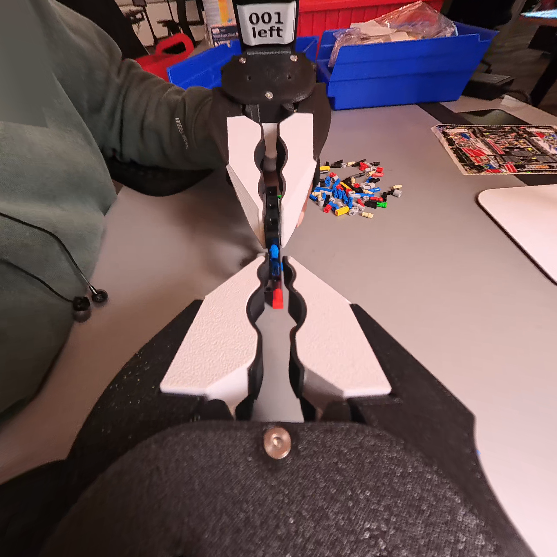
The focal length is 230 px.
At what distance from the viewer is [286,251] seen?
0.254 m

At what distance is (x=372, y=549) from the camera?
3.7cm

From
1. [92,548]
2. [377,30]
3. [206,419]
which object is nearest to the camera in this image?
[92,548]

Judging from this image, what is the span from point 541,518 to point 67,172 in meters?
0.436

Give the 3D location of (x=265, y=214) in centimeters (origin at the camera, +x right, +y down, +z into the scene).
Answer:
(-0.9, -4.3, 15.6)

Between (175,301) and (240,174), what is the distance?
13.2 centimetres

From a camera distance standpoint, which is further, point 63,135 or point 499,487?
point 63,135

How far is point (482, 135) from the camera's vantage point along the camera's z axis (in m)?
0.394

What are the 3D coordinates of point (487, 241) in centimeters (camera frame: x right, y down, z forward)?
(22.0, -3.9, 24.6)

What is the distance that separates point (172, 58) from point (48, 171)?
0.826 m

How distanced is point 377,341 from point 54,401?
0.229 metres

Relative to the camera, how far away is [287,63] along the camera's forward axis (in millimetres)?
181

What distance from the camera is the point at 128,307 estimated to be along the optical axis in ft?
0.722

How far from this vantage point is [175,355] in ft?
0.238

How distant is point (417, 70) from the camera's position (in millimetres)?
450

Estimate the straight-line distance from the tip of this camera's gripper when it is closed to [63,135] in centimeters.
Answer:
27.4

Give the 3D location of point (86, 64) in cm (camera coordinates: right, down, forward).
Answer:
(-22.7, -25.4, 27.7)

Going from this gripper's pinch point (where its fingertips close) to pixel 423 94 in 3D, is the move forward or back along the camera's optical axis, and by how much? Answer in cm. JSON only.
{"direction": "forward", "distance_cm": 33.3}

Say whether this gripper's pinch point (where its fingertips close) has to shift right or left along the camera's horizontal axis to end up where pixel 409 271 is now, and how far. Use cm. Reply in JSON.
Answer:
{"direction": "right", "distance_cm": 12.7}

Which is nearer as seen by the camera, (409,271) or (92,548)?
(92,548)

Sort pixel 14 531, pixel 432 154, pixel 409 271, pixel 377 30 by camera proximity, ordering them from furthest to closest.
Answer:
pixel 377 30 → pixel 432 154 → pixel 409 271 → pixel 14 531

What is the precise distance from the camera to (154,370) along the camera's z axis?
68 millimetres

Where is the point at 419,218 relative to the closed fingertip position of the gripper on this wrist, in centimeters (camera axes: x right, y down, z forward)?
(16.5, -5.5, 12.1)

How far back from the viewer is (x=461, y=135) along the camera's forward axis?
39.8 centimetres

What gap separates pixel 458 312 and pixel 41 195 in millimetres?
376

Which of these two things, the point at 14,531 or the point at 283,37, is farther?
the point at 283,37

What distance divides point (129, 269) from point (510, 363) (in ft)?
1.134
